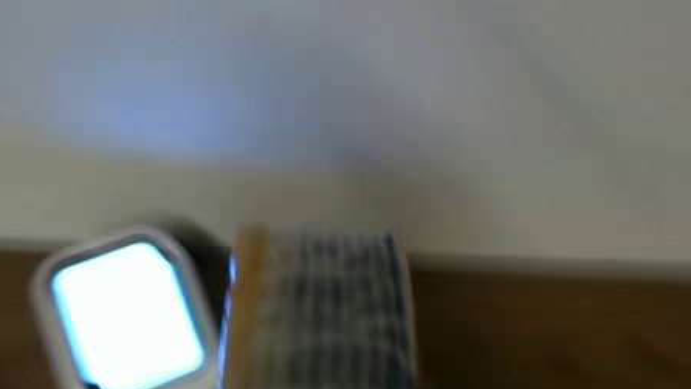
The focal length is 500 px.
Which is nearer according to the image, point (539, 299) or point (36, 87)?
point (36, 87)

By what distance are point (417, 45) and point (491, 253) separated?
22.3cm

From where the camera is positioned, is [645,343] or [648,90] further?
[645,343]

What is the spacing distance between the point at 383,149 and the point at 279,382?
26.1cm

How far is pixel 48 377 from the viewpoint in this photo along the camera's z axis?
0.34 m

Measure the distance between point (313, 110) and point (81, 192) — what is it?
0.18 metres

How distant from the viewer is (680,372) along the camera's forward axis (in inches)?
16.36

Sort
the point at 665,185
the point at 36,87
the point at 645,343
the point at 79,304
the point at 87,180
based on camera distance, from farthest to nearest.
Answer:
the point at 645,343, the point at 665,185, the point at 87,180, the point at 79,304, the point at 36,87

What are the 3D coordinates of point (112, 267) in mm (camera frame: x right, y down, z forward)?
(-145, 45, 302)

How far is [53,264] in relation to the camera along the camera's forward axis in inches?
11.99

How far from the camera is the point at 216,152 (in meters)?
0.31

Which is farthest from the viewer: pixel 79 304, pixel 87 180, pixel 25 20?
pixel 87 180

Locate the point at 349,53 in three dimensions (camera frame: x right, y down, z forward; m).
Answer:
(0.002, -0.072, 0.260)

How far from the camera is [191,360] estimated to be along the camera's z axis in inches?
11.62

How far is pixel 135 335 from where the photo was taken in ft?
0.96

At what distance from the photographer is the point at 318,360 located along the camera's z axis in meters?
0.07

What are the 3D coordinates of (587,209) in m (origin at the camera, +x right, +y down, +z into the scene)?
(0.177, 0.011, 0.378)

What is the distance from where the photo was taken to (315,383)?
6.3cm

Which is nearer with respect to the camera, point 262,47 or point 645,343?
point 262,47

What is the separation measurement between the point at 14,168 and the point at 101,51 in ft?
0.42

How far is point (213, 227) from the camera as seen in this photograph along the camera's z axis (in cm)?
37.7

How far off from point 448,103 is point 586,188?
13.5cm

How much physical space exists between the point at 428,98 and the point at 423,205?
0.10 meters
